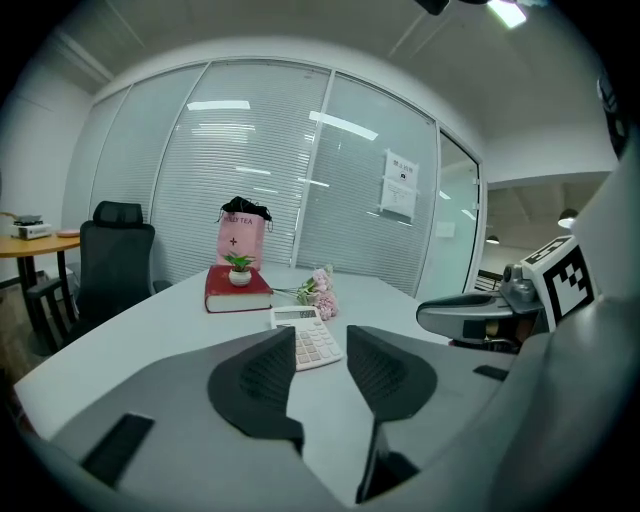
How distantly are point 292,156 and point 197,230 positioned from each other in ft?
2.566

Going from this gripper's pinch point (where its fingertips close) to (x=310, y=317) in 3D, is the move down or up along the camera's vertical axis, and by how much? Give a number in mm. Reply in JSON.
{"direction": "down", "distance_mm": 95}

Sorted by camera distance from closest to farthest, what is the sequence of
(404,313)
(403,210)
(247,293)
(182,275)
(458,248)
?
(247,293) → (404,313) → (182,275) → (403,210) → (458,248)

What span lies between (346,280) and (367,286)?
0.422ft

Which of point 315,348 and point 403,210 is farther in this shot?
point 403,210

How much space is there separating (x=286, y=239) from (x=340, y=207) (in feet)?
1.378

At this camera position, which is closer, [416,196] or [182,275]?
[182,275]

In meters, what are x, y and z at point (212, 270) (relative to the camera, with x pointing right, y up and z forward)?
(-0.378, -0.053, 0.468)

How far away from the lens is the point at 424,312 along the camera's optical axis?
0.166m

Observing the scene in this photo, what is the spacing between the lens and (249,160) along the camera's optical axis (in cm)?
82.2

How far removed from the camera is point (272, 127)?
81.2 cm

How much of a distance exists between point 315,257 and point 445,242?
1873 millimetres

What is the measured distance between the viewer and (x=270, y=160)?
2.785ft

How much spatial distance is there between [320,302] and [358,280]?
576mm

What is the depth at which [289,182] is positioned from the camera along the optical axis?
2.933ft

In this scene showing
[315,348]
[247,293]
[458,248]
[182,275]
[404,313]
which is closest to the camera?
[315,348]

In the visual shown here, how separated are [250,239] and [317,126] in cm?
90.3

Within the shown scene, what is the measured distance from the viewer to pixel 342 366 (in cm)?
24.4

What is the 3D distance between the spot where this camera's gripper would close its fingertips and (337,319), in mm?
343

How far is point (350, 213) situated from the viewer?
3.321ft

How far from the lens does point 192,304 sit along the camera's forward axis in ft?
1.062

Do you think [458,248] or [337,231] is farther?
[458,248]

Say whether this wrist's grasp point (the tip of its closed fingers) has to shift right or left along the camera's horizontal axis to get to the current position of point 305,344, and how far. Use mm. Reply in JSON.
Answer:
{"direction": "left", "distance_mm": 35}

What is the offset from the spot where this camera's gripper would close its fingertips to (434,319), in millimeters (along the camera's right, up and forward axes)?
(133, -25, 42)

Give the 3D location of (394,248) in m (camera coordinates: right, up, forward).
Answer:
(0.588, 0.056, 1.118)

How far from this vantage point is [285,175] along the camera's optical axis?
88.2 cm

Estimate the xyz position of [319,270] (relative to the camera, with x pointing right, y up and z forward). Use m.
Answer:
(0.000, -0.045, 0.448)
